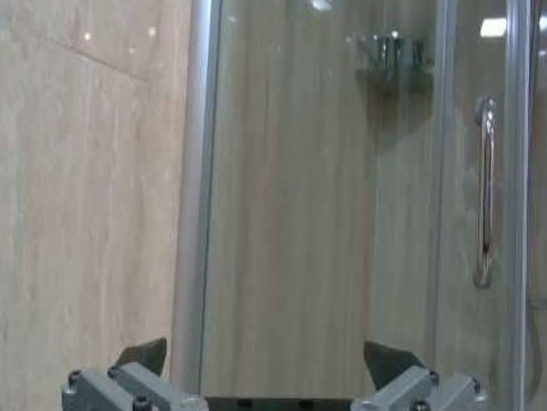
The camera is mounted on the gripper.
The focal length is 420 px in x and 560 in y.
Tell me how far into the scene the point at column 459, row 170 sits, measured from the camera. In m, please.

about 0.478 metres

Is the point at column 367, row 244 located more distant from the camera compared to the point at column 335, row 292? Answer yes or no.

yes

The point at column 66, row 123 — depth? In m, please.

about 0.521 metres

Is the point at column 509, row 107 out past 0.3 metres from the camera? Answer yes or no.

yes

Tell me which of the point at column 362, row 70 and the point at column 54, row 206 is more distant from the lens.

the point at column 362, row 70

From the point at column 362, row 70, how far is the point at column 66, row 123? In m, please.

about 0.957 metres

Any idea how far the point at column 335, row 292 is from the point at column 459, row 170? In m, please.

about 0.731 metres

